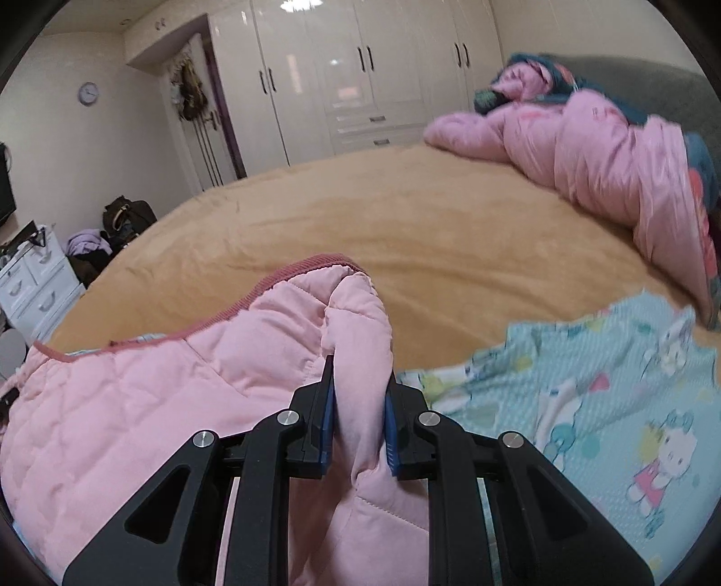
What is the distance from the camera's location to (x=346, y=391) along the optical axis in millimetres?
101

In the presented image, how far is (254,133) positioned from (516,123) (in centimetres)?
207.5

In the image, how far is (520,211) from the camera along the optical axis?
1.567 ft

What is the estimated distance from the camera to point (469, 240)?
409 mm

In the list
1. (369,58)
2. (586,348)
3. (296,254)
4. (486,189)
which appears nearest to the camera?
(586,348)

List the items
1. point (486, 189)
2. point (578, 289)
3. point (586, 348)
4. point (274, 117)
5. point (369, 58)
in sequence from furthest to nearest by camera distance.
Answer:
point (274, 117) > point (369, 58) > point (486, 189) > point (578, 289) > point (586, 348)

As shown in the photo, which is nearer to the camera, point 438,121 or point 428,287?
point 428,287

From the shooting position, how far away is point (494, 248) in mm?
383

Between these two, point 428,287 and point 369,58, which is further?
point 369,58

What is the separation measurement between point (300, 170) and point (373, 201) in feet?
2.257

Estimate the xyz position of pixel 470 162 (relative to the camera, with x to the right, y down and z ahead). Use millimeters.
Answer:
(402, -478, 854)

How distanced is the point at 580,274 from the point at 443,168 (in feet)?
2.135

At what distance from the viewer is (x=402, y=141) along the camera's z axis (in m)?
2.040

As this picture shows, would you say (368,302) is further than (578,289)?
No

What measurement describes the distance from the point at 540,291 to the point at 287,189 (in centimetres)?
85.3

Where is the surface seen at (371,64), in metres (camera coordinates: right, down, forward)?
(0.097, -1.826, 1.619)

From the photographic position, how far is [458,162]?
87.5 centimetres

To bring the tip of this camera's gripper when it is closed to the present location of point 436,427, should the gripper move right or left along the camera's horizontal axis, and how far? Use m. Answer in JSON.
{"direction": "right", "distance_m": 0.022}

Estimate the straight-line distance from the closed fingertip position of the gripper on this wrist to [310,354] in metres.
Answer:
0.048

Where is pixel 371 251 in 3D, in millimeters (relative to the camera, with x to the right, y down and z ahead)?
(21, -70, 429)

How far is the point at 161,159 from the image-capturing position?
2.133 meters

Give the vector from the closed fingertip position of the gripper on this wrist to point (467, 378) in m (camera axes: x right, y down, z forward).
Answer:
(0.091, 0.033, 0.085)

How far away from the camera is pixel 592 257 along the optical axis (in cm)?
32.2

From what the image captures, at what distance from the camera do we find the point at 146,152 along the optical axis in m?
1.874

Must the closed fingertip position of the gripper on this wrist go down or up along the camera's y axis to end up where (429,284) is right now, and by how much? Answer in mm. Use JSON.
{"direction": "up", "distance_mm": 50}

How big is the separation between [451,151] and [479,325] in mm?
1036

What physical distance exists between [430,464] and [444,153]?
3.944 feet
